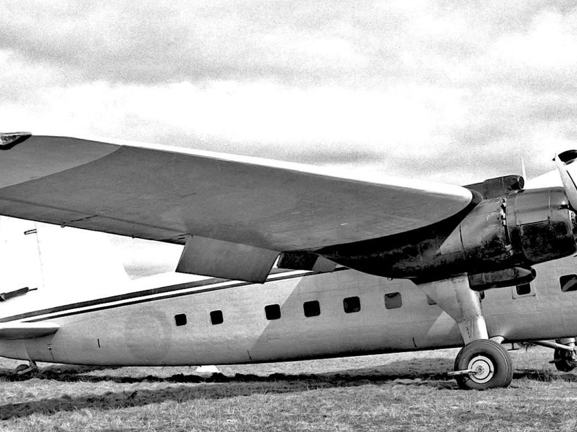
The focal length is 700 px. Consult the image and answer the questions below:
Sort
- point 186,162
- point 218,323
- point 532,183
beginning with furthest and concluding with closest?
point 218,323 → point 532,183 → point 186,162

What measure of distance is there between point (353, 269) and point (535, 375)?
4.82 meters

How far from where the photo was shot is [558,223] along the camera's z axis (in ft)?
35.8

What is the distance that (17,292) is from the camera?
1960 cm

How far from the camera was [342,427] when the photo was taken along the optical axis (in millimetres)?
8244

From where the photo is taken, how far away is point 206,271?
13.2 m

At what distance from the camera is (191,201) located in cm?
1047

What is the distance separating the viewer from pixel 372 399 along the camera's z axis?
428 inches

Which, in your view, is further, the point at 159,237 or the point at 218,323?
the point at 218,323

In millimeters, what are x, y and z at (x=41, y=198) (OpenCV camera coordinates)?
(-3323, -230, 9614)

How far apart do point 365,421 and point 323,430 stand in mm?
850

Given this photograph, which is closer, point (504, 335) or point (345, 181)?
point (345, 181)

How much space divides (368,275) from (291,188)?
16.3ft

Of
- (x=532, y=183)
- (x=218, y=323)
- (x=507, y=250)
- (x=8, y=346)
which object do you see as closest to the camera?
(x=507, y=250)

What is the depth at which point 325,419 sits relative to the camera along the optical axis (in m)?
8.90

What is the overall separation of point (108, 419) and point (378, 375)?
8949 mm

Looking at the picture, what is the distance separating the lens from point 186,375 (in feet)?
60.2

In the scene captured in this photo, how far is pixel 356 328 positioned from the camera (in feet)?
47.6

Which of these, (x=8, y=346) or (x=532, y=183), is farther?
(x=8, y=346)

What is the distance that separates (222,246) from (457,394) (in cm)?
489

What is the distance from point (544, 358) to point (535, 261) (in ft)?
39.4

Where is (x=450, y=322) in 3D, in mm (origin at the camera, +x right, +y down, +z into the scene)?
(3284, 2158, 13821)

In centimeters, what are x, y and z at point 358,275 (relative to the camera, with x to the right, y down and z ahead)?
(150, 127, 1484)
